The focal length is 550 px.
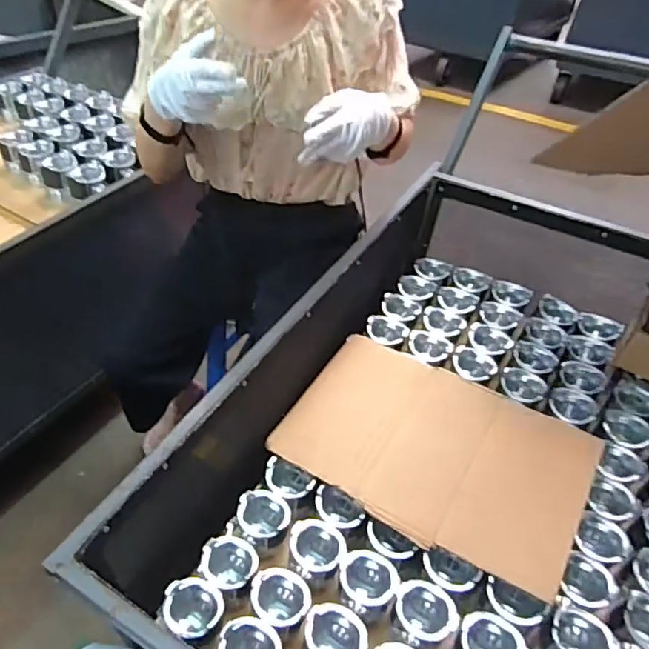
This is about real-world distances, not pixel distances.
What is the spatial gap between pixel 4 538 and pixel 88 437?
349mm

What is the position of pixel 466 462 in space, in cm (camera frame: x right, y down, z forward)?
(24.9, 25.1, 99.1)

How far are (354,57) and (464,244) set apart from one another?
1.19 m

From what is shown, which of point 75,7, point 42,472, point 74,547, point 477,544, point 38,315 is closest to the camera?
point 74,547

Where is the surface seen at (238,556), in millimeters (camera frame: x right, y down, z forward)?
(-137, 368, 821)

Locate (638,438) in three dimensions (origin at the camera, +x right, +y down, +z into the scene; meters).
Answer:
(0.601, 0.229, 1.120)

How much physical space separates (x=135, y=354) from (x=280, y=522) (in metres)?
0.60

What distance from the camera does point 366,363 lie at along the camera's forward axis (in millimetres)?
1127

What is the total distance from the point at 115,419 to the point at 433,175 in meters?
1.06

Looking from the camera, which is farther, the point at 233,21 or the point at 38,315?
the point at 38,315

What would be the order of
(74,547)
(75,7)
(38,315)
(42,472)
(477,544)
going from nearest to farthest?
(74,547) < (477,544) < (38,315) < (42,472) < (75,7)

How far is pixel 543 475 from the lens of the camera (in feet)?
3.15

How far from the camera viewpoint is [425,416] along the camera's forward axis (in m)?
1.05

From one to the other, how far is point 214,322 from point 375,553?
664 mm

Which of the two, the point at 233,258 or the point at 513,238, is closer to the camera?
the point at 233,258

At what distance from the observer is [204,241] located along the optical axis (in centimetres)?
121.9

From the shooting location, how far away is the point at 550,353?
4.130 ft

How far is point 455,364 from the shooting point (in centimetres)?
120.1

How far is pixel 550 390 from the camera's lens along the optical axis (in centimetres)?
116.0

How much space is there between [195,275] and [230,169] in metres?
0.29

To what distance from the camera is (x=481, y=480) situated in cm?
96.7

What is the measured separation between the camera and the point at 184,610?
0.76 m

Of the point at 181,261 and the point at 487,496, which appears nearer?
the point at 487,496
